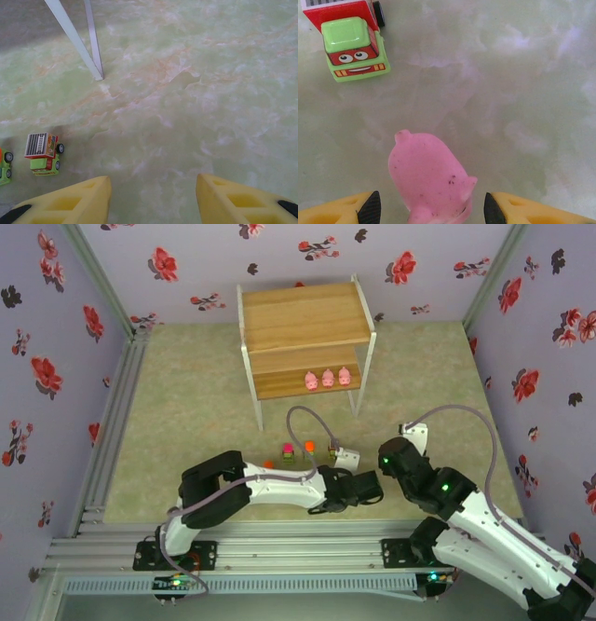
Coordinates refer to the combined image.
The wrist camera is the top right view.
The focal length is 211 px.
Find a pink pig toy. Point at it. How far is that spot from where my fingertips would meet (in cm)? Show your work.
Where the fingertips would meet: at (433, 189), depth ≈ 9.5 cm
Pink pig toy: at (429, 182), depth ≈ 8.6 cm
Forward = object depth − fingertip depth = 8.6 − 9.5 = -0.9 cm
Right of the fingertips ≈ -0.1 cm
Down from the fingertips ≈ -0.5 cm
Distance = √(forward² + right² + down²) = √((-0.9)² + (-0.1)² + (-0.5)²) = 1.0 cm
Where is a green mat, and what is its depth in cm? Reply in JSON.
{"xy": [527, 101], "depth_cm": 11.8}
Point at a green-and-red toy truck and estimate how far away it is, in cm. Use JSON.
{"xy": [353, 43], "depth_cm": 9.1}
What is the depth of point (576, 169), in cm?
11.4
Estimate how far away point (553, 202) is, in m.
0.111
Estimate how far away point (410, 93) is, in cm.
11.7
